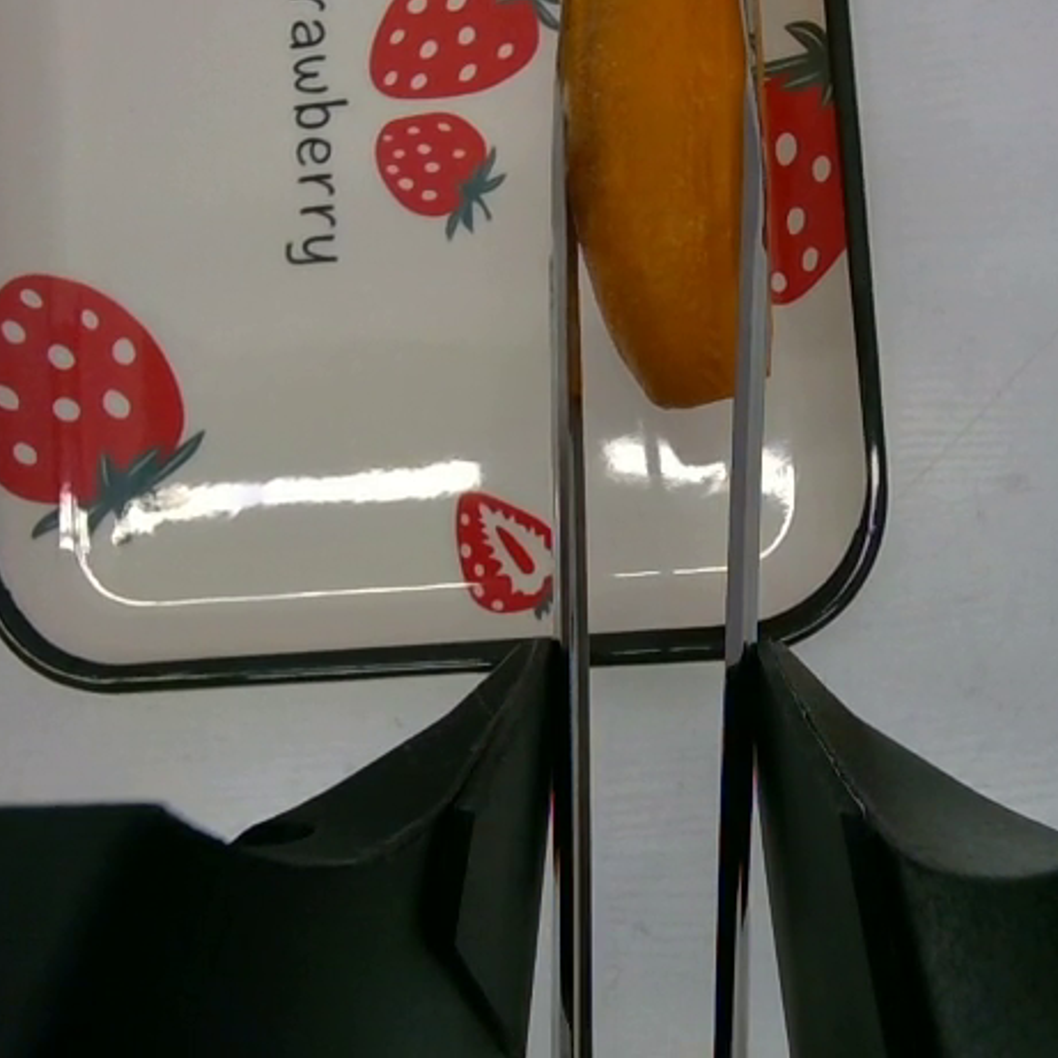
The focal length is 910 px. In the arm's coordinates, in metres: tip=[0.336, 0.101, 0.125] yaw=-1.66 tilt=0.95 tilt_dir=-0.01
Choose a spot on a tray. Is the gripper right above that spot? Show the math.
Tray: at (258, 182)
Spot straight below the gripper: (695, 612)
Error right in the image: about -0.135 m
Error up in the image: about 0.131 m
Image right, in the arm's axes = (cos(yaw), sin(yaw)) = (cos(-1.66), sin(-1.66)) = (-0.089, -0.996)
Image up, in the arm's axes = (-sin(yaw), cos(yaw)) = (0.996, -0.089)
Move = error right * image right + error up * image up = -0.135 * (-0.089, -0.996) + 0.131 * (0.996, -0.089) = (0.142, 0.123) m
Goal = tip + move = (0.336, 0.101) + (0.142, 0.123) = (0.478, 0.224) m
Distance to move = sqrt(0.142^2 + 0.123^2) = 0.188 m
Lined up (within 0.02 m)? 0.188 >= 0.02, so no
